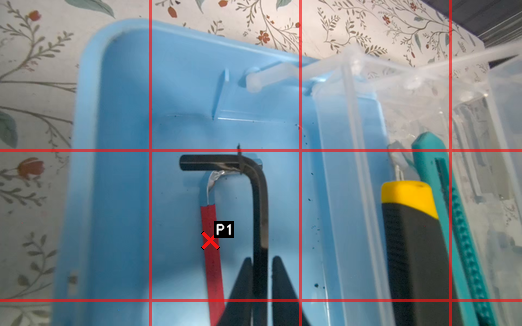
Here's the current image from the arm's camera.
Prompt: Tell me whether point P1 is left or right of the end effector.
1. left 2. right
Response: 1

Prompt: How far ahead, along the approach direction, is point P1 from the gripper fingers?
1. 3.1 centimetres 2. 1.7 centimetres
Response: 1

